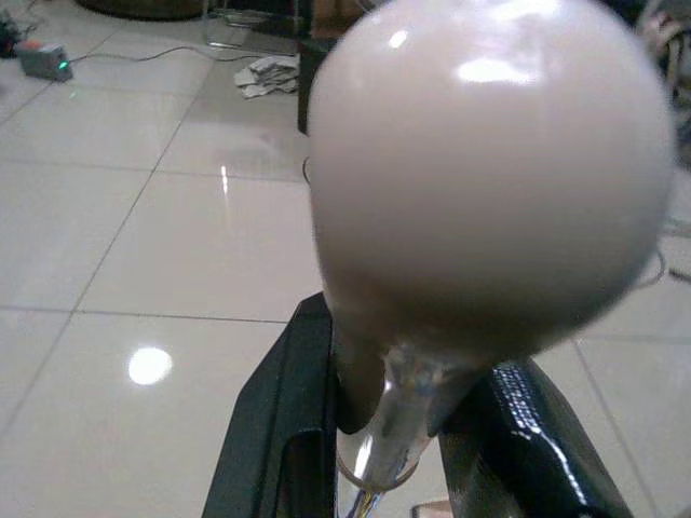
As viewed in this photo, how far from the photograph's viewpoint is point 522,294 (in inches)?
2.38

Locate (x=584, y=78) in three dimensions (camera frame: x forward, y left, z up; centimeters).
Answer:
(5.7, -3.1, 2.4)

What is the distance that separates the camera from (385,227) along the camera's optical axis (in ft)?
0.202

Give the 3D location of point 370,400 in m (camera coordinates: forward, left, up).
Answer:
(0.068, -0.003, -0.022)

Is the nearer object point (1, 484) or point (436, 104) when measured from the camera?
point (436, 104)

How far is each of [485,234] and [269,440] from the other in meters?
0.041

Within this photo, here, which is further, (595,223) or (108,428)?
(108,428)

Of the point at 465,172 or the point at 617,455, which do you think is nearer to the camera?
the point at 465,172

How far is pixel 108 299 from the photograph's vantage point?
89.4cm

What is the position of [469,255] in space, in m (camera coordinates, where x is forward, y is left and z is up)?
(0.059, -0.016, 0.001)

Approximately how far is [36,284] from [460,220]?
1.076m

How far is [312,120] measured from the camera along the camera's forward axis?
6.6 cm

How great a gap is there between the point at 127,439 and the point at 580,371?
0.853 m

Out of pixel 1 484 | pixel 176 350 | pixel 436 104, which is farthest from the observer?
pixel 176 350

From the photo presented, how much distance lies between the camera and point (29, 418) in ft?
2.362

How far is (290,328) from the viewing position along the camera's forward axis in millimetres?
82

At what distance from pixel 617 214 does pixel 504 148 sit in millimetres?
18

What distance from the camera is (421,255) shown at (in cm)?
6.1

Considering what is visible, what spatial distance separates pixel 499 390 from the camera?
6.8 centimetres

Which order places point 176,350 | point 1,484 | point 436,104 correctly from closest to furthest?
point 436,104, point 1,484, point 176,350

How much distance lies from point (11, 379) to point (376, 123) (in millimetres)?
949

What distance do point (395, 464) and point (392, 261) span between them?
5.6 centimetres

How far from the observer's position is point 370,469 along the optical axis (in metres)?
0.098
